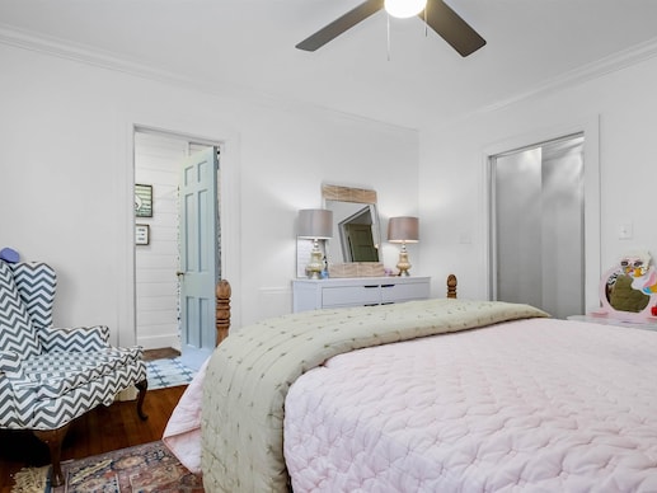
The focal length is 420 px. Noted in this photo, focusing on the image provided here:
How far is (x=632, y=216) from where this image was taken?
299 centimetres

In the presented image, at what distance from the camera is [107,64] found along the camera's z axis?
2868 millimetres

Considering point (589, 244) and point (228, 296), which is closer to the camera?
point (228, 296)

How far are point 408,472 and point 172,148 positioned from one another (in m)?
4.75

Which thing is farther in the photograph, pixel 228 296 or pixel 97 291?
pixel 97 291

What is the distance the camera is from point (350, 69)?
3.14 m

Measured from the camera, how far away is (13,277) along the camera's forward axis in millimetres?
2429

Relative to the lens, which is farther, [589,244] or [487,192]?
[487,192]

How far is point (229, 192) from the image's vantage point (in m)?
3.43

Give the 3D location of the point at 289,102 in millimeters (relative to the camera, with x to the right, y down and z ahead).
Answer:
(-347, -1262, 3707)

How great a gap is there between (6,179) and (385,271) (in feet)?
10.3

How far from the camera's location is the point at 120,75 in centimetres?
294

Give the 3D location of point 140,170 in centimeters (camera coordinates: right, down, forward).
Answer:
(-207, -83, 461)

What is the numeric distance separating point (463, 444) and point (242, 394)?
729 mm

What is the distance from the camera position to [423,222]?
15.0ft

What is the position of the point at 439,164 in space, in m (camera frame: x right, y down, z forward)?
(1.14, -0.85, 4.44)

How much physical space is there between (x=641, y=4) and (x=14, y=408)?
12.4 feet

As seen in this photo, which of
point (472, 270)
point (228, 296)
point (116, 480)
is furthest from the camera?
point (472, 270)

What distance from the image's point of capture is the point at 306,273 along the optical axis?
374 cm

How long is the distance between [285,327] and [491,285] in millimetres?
2929

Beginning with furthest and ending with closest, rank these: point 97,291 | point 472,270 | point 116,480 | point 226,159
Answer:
point 472,270
point 226,159
point 97,291
point 116,480

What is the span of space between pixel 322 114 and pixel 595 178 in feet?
7.46

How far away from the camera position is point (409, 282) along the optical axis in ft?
13.4
